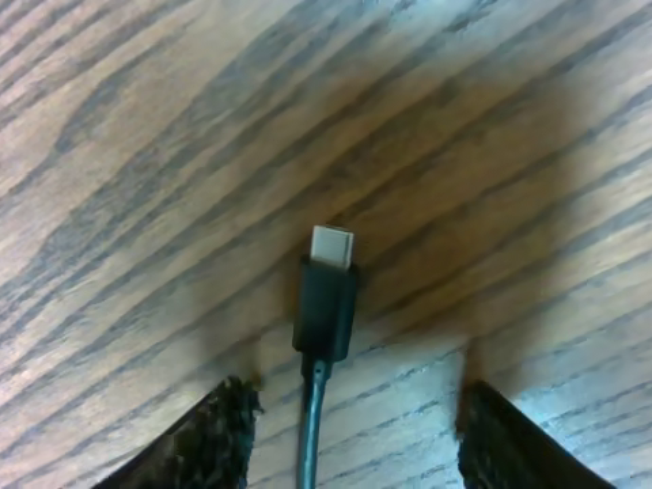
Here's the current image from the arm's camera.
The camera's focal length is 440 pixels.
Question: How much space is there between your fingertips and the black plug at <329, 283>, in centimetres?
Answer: Roughly 2.9 cm

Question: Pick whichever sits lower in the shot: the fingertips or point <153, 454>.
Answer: Point <153, 454>

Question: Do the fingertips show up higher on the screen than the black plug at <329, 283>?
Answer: No

